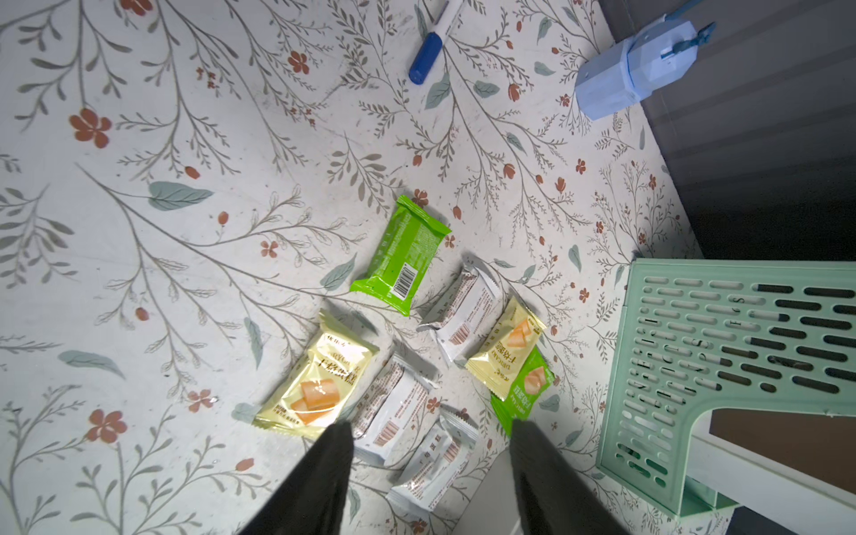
width of the small yellow packet seen at 495,364 in scene:
4.2 centimetres
the small green packet seen at 414,232 distance to camera:
24.7 centimetres
the blue-capped marker pen seen at 432,45 camera distance:
24.9 centimetres
max dimension of the small yellow packet seen at 495,364:
8.2 centimetres
